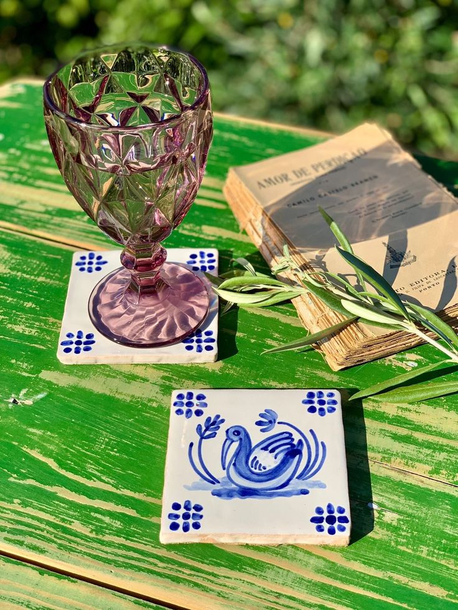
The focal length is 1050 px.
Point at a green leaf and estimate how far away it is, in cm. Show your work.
Location: (394, 381)
Edges: (350, 398), (447, 361)
Size in pixels = √((447 − 350)² + (398 − 361)²) = 104 px
Actual size ≈ 5.8 cm
Depth = focal length × actual size ÷ size in pixels = 1050 × 5.8 ÷ 104 = 58.6 cm
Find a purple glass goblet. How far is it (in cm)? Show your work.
Location: (135, 179)
Edges: (123, 45), (153, 346)
Size in pixels = √((153 − 123)² + (346 − 45)²) = 302 px
Actual size ≈ 17.3 cm
Depth = focal length × actual size ÷ size in pixels = 1050 × 17.3 ÷ 302 = 60.1 cm
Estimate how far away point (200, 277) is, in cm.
65.8
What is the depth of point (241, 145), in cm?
78.9
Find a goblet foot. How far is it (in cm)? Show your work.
Location: (149, 307)
Edges: (89, 313), (208, 301)
Size in pixels = √((208 − 89)² + (313 − 301)²) = 120 px
Actual size ≈ 7.2 cm
Depth = focal length × actual size ÷ size in pixels = 1050 × 7.2 ÷ 120 = 63.0 cm
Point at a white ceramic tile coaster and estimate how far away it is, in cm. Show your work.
Location: (255, 467)
Edges: (165, 467), (345, 469)
Size in pixels = √((345 − 165)² + (469 − 467)²) = 180 px
Actual size ≈ 9.4 cm
Depth = focal length × actual size ÷ size in pixels = 1050 × 9.4 ÷ 180 = 54.8 cm
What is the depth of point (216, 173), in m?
0.760
